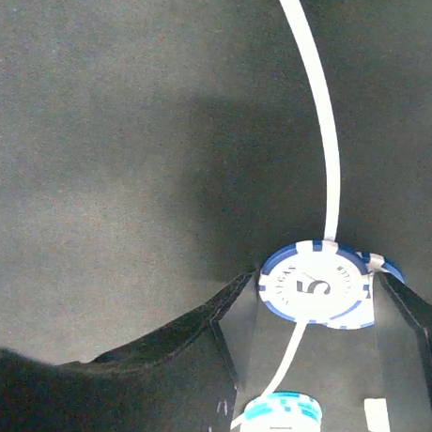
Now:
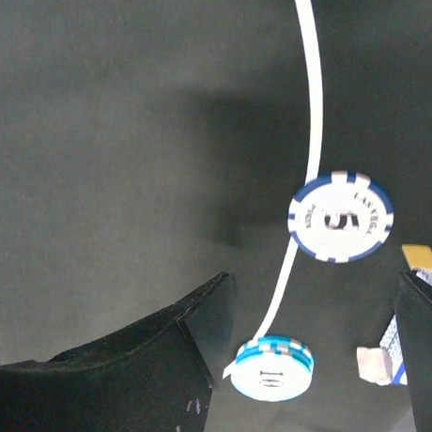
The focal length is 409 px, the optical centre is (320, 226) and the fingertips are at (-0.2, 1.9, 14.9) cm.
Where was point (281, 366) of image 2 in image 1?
[290, 421]
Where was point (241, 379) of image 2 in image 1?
out of view
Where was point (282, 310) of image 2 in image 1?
[291, 370]
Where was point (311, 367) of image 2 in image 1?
[319, 419]
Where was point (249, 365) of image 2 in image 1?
[258, 421]
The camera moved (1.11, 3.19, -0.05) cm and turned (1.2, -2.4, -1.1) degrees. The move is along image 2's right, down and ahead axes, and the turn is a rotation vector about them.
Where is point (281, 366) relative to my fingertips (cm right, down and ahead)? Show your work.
Match in image 1: (290, 421)
Lens distortion: small
Corrected for the turn = (290, 421) rotated by (-1.2, 2.4, 1.1) degrees = (303, 431)
Disparity in y = 431 − 366 = 65 px
Pixels from centre = 431 − 226 = 205 px
Depth = (focal length × move down − pixels from centre × move ahead) ÷ disparity = (409 × 3.19 − 205 × (-0.05)) ÷ 65 = (1304.71 − (-10.25)) ÷ 65 = 1314.96 ÷ 65 = 20.2 cm
Right of the camera = (x − centre x) × depth ÷ focal length = (281 − 320) × 20.2 ÷ 409 = -1.9 cm
Down from the camera = (y − centre y) × depth ÷ focal length = (366 − 226) × 20.2 ÷ 409 = 6.9 cm
Offset = (right, down, depth) − fingertips = (-1.9, 6.9, 20.2) − (-0.2, 1.9, 14.9) = (-1.7, 5.0, 5.3) cm
Would closing now pinch that exact spot? no
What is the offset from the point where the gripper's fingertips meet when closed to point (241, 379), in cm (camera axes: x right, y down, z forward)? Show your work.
Match in image 1: out of view, so can't triangulate
Estimated depth ≈ 20.5 cm
Right of the camera = (x − centre x) × depth ÷ focal length = (241 − 320) × 20.5 ÷ 409 = -4.0 cm
Down from the camera = (y − centre y) × depth ÷ focal length = (379 − 226) × 20.5 ÷ 409 = 7.7 cm
Offset = (right, down, depth) − fingertips = (-4.0, 7.7, 20.5) − (-0.2, 1.9, 14.9) = (-3.8, 5.8, 5.6) cm
Would closing now pinch that exact spot? no
